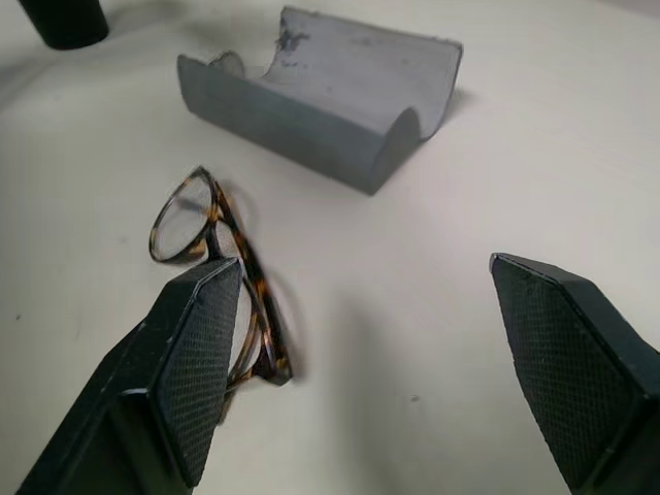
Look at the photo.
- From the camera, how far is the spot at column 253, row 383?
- approx. 15.3 cm
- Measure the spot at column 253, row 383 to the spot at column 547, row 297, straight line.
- approx. 11.1 cm
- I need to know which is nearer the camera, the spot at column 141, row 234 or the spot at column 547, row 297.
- the spot at column 547, row 297
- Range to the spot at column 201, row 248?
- approx. 18.1 cm
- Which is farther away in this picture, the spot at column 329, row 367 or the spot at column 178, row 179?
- the spot at column 178, row 179
